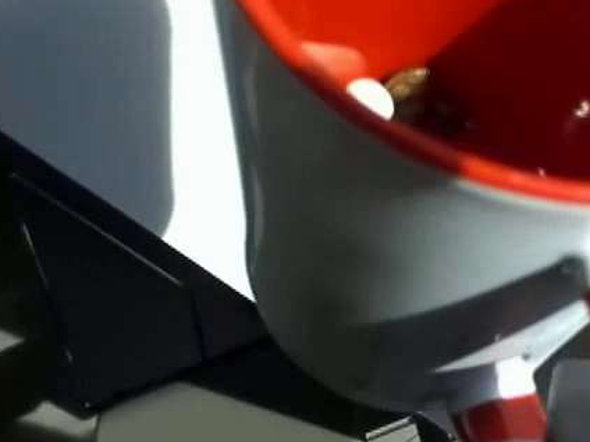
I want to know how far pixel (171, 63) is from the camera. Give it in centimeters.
Its depth is about 37.1 centimeters.
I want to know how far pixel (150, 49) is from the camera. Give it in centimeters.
Its depth is about 36.3 centimeters.
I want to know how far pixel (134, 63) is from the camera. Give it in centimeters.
Its depth is about 36.7 centimeters.
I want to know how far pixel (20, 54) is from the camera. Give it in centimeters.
Its depth is about 34.9 centimeters.
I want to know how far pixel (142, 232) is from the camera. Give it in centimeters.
Its depth is about 47.1 centimeters.
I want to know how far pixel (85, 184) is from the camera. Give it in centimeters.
Its depth is about 42.0 centimeters.
